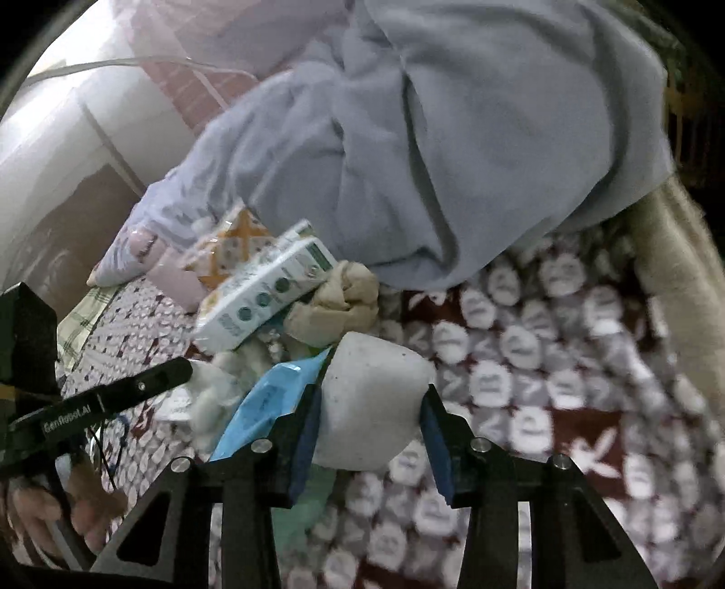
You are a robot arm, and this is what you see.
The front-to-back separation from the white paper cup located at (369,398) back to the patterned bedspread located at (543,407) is 0.034 metres.
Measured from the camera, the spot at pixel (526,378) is 0.143 metres away.
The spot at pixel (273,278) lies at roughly 0.163 metres from the camera.
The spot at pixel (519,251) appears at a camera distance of 0.172 metres.
